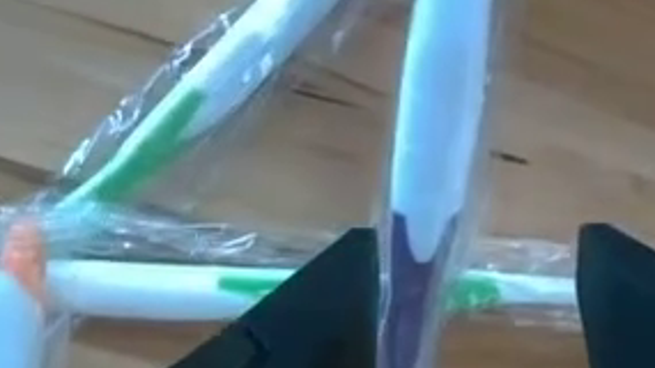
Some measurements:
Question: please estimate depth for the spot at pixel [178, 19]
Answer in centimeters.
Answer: 14.4 cm.

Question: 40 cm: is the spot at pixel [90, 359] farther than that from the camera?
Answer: No.

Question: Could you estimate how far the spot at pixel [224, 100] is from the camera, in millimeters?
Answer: 145 mm.

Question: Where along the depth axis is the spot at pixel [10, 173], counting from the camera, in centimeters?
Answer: 16.3 cm.

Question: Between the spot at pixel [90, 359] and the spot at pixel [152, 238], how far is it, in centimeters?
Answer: 4.1 cm.

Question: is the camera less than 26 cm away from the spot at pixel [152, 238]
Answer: Yes.

